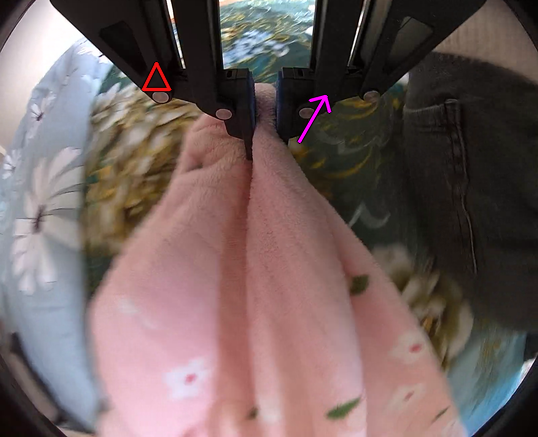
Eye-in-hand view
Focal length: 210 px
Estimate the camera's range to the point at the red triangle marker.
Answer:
1.9 in
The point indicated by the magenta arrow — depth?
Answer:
2.4 in
